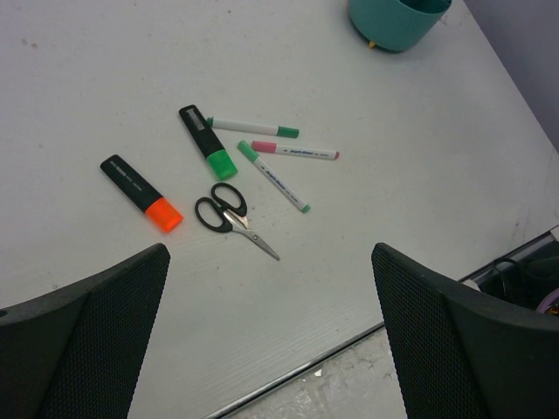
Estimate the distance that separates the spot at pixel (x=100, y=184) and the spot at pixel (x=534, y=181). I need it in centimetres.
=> 68.1 cm.
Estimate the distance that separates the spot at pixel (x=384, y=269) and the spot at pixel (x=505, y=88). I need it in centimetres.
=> 70.6 cm.
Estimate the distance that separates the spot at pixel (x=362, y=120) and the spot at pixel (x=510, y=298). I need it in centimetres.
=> 33.3 cm.
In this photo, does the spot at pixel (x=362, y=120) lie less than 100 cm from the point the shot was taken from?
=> Yes.
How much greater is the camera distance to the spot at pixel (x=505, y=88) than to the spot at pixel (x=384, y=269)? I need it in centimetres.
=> 52.4 cm.
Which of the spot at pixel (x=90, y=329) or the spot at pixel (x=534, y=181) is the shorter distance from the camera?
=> The spot at pixel (x=90, y=329).
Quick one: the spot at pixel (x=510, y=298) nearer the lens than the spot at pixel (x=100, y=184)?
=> No.
